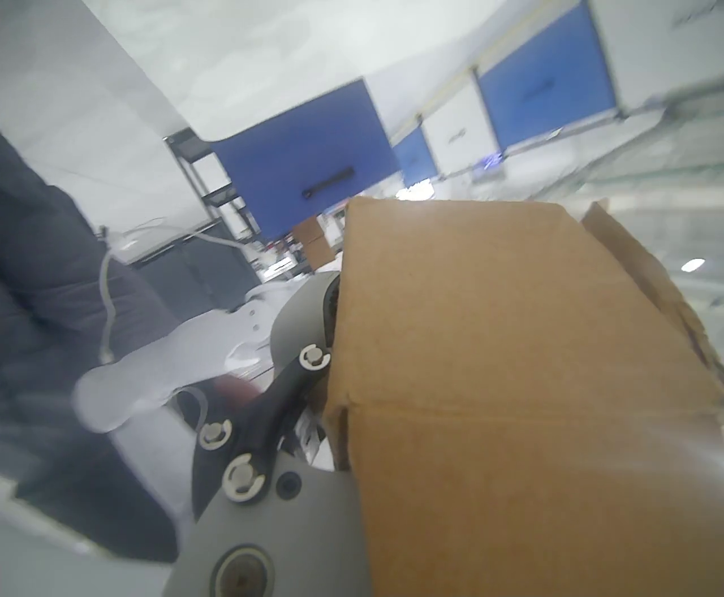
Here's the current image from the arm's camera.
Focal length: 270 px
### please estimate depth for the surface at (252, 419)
Around 7.1cm.

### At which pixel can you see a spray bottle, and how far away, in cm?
There isn't a spray bottle in this view.

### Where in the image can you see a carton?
(509, 368)

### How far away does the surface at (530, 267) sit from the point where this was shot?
That's 8.6cm.

